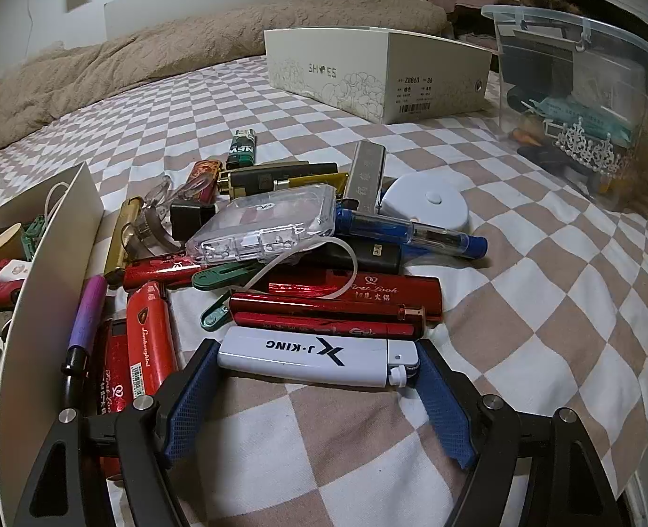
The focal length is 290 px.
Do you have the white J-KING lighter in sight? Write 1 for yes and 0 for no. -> 1
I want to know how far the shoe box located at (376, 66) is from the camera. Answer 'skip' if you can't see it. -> ~265 mm
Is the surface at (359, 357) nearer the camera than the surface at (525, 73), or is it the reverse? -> The surface at (359, 357)
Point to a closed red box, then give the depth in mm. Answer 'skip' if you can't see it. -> skip
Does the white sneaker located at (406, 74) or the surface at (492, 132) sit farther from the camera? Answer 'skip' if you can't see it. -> skip
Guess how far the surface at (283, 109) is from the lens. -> ~354 mm
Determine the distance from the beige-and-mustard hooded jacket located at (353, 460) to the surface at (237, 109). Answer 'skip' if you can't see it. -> skip
